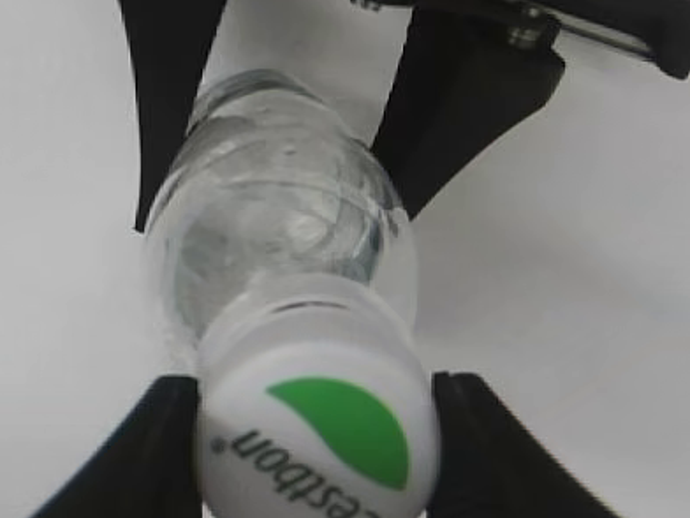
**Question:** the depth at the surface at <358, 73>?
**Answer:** about 26.7 centimeters

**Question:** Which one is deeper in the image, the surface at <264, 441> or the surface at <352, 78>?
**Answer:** the surface at <352, 78>

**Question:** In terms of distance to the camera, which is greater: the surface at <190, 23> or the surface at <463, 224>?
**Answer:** the surface at <463, 224>

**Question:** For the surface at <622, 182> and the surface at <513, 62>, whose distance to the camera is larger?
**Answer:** the surface at <622, 182>

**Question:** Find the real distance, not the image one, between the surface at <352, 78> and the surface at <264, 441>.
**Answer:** about 17.9 centimeters

